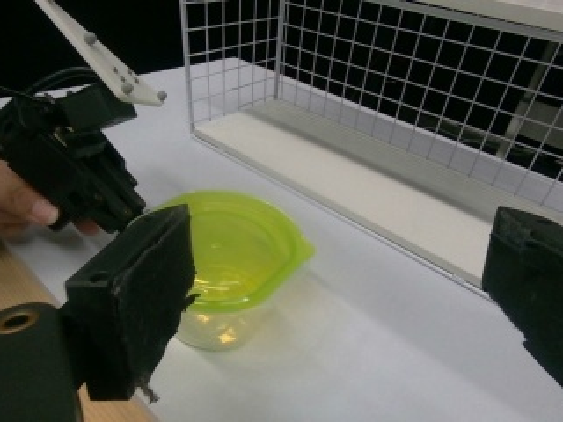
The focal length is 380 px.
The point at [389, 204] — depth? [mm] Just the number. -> 367
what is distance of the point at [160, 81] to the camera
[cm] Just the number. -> 61.0
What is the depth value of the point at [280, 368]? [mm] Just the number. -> 239
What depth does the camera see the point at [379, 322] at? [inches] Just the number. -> 10.7
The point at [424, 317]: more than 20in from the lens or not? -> no
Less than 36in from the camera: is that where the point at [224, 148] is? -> yes
